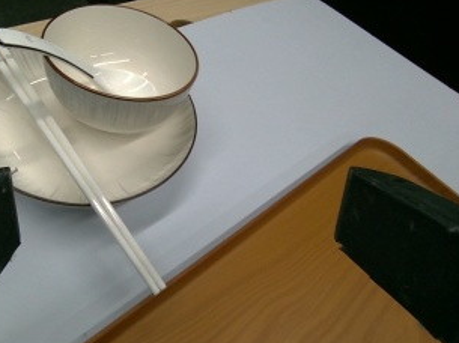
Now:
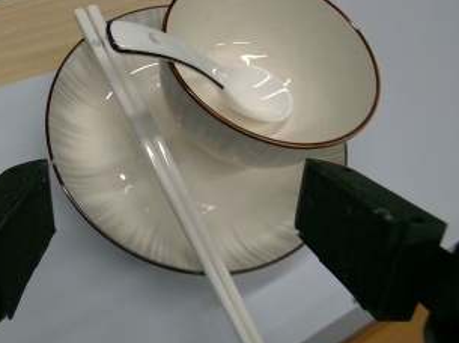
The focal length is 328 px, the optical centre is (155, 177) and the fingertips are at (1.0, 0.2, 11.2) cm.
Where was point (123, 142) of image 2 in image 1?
[29, 132]
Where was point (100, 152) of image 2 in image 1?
[9, 141]
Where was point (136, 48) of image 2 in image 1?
[16, 43]
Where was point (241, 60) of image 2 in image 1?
[111, 66]
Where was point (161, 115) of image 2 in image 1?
[58, 112]
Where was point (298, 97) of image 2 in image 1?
[156, 84]
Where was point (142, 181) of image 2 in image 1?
[45, 158]
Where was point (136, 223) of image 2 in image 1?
[42, 183]
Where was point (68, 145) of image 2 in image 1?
out of view
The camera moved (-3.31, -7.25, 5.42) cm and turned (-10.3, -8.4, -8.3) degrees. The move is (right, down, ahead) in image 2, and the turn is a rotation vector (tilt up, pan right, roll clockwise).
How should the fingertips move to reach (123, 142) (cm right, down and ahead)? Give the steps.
In image 1: (29, 132)
Lens distortion: small
Corrected for the turn = (29, 132) rotated by (10.3, 8.4, 8.3) degrees = (89, 59)
Shift in y = 59 - 142 = -83 px
Pixels from centre = 59 - 177 = -118 px
Depth = (focal length * move down - pixels from centre * move ahead) / shift = (328 * (-7.25) - (-118) * 5.42) / (-83) = (-2378 - (-639.56)) / (-83) = -1738.44 / (-83) = 20.9 cm
Right of the camera = (x - centre x) * depth / focal length = (123 - 155) * 20.9 / 328 = -2.0 cm
Down from the camera = (y - centre y) * depth / focal length = (142 - 177) * 20.9 / 328 = -2.2 cm
From the fingertips = (right, down, depth) - fingertips = (-2.0, -2.2, 20.9) - (1.0, 0.2, 11.2) = (-3.0, -2.4, 9.7) cm
Between the fingers? no
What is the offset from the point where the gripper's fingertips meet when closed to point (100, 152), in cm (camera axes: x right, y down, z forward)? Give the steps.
In image 1: (9, 141)
Lens distortion: small
Corrected for the turn = (9, 141) rotated by (10.3, 8.4, 8.3) degrees = (69, 66)
Shift in y = 66 - 152 = -86 px
Pixels from centre = 66 - 177 = -111 px
Depth = (focal length * move down - pixels from centre * move ahead) / shift = (328 * (-7.25) - (-111) * 5.42) / (-86) = (-2378 - (-601.62)) / (-86) = -1776.38 / (-86) = 20.7 cm
Right of the camera = (x - centre x) * depth / focal length = (100 - 155) * 20.7 / 328 = -3.5 cm
Down from the camera = (y - centre y) * depth / focal length = (152 - 177) * 20.7 / 328 = -1.6 cm
From the fingertips = (right, down, depth) - fingertips = (-3.5, -1.6, 20.7) - (1.0, 0.2, 11.2) = (-4.5, -1.8, 9.5) cm
Between the fingers? no
